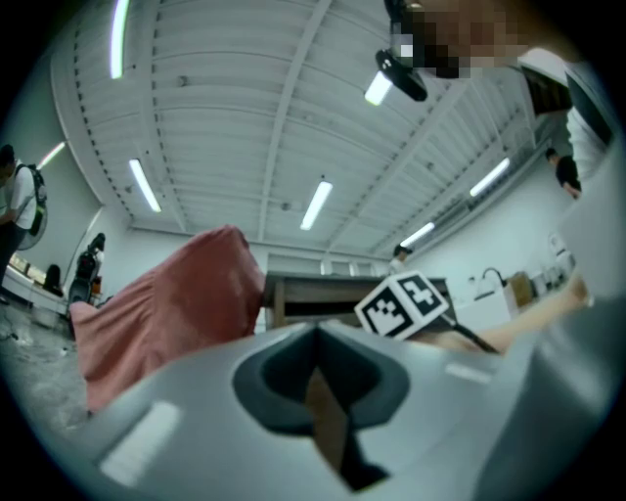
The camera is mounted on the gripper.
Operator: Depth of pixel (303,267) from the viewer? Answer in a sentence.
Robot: Pixel (303,267) lies at roughly 396 centimeters from the camera.
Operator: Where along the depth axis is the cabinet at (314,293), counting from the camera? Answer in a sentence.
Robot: The distance from the camera to the cabinet at (314,293) is 33 centimeters.
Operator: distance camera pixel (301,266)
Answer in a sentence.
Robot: In this image, the depth of pixel (301,266) is roughly 396 centimeters.
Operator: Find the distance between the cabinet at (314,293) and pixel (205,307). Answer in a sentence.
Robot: Pixel (205,307) lies at a distance from the cabinet at (314,293) of about 26 centimeters.
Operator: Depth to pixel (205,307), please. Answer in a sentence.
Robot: From the viewpoint of this photo, pixel (205,307) is 29 centimeters away.
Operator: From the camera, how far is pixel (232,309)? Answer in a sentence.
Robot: From where the picture was taken, pixel (232,309) is about 35 centimeters away.
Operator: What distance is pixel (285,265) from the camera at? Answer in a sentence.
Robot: The distance between the lens and pixel (285,265) is 376 centimeters.
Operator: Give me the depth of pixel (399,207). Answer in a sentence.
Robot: Judging by eye, pixel (399,207) is 308 centimeters from the camera.
